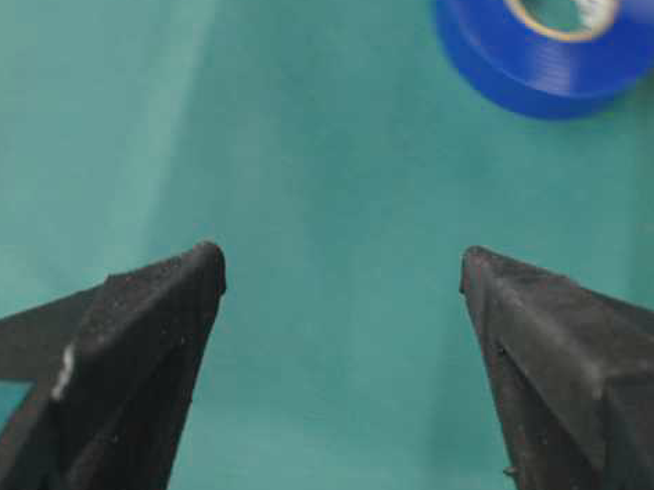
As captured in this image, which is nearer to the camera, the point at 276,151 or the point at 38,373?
the point at 38,373

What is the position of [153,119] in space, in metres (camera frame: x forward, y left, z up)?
(0.270, 0.052, 0.037)

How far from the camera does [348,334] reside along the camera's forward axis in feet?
0.845

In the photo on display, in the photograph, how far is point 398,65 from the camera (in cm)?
28.6

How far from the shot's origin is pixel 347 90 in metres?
0.281

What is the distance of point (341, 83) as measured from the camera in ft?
0.922

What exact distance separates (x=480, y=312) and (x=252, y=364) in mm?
117

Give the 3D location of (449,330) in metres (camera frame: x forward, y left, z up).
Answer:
(0.262, -0.036, -0.025)

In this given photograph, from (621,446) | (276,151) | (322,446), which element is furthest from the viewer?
(276,151)

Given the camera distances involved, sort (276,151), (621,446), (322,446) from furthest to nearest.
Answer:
(276,151), (322,446), (621,446)

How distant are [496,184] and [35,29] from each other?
0.148m

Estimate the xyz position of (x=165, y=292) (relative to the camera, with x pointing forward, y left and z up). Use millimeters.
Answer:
(122, 22, -6)

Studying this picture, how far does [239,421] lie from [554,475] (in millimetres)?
141

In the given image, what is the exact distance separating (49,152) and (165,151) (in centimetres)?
3.3

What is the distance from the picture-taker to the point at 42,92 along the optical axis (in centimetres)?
26.8

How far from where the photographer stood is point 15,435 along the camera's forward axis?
0.080 meters

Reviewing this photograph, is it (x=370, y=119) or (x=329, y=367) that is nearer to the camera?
(x=329, y=367)

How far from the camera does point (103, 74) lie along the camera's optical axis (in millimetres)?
272

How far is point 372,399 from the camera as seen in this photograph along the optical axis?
0.829ft

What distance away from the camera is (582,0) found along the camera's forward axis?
29.6cm

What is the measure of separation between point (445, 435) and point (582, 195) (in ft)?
0.289

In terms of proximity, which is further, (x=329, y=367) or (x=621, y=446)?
(x=329, y=367)

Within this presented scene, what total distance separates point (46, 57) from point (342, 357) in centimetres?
12.5
